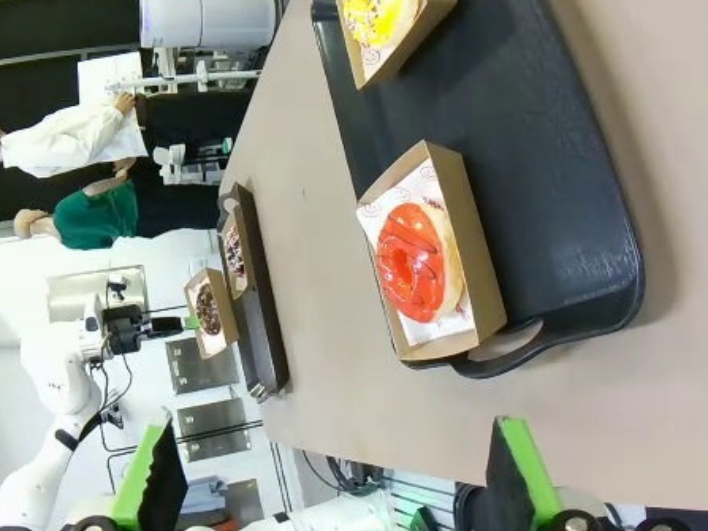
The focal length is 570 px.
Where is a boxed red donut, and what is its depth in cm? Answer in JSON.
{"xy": [417, 214], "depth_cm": 41.1}
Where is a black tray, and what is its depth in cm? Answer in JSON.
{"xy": [490, 87], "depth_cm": 35.5}
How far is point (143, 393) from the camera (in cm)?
435.5
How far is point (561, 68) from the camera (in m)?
0.29
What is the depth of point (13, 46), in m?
4.22
